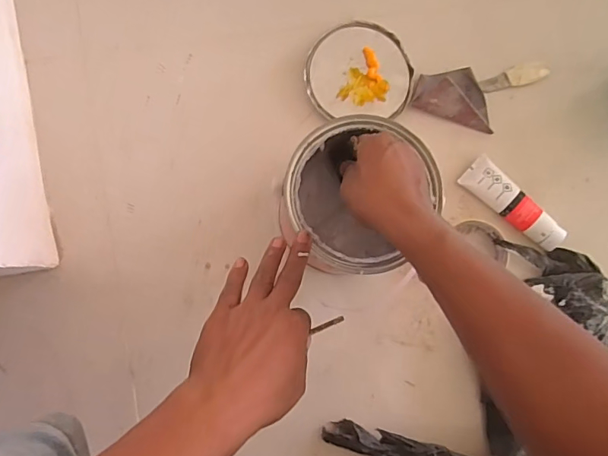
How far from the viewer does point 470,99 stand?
601 millimetres

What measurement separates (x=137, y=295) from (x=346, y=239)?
10.62 inches

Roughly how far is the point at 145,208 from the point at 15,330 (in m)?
0.207

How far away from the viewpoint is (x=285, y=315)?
0.349 metres

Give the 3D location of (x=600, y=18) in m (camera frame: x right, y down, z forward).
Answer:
(0.416, -0.294, 0.643)

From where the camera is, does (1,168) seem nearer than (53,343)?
Yes

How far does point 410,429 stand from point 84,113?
0.570 m

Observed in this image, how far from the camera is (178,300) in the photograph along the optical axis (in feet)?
1.862

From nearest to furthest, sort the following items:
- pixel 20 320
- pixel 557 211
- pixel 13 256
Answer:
pixel 13 256, pixel 20 320, pixel 557 211

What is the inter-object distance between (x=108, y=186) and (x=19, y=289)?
16.0cm

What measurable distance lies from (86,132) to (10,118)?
8.2cm

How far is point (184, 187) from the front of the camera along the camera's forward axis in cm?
58.1

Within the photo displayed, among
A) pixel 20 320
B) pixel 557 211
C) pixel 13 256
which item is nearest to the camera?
pixel 13 256

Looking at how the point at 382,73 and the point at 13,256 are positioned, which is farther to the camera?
the point at 382,73

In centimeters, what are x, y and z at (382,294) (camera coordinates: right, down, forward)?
(9.9, 8.4, 57.6)

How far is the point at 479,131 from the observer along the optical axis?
0.612 metres

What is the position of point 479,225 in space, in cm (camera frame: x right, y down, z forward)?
(22.8, -0.3, 59.5)

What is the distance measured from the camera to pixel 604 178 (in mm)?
623

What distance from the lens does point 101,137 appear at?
58.0 centimetres

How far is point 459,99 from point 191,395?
19.23 inches

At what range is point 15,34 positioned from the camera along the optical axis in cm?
56.2

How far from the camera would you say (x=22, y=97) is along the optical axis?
21.70 inches

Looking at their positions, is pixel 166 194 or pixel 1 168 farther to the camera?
pixel 166 194
